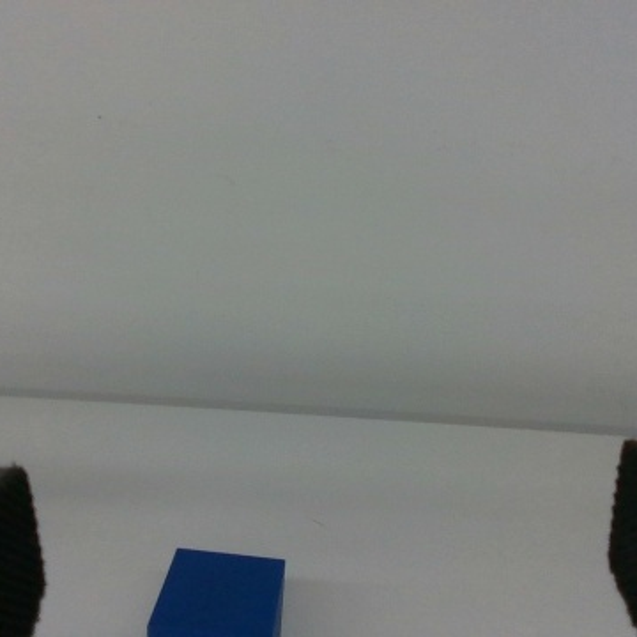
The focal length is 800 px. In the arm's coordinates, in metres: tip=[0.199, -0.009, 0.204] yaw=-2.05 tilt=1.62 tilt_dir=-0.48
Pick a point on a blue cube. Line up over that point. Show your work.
Blue cube: pixel (218, 593)
Spot straight below the gripper: below the image
Offset right in the image: about -0.028 m
Offset up in the image: about 0.212 m
Image right, in the arm's axes = (cos(yaw), sin(yaw)) = (cos(-2.05), sin(-2.05)) = (-0.461, -0.887)
Image up, in the arm's axes = (-sin(yaw), cos(yaw)) = (0.887, -0.461)
Move = offset right * image right + offset up * image up = -0.028 * (-0.461, -0.887) + 0.212 * (0.887, -0.461) = (0.201, -0.073) m
New position = tip + move = (0.199, -0.009) + (0.201, -0.073) = (0.400, -0.082) m
Distance to move = sqrt(0.201^2 + (-0.073)^2) = 0.214 m
Already lined up (within 0.02 m)? 0.214 >= 0.02, so no
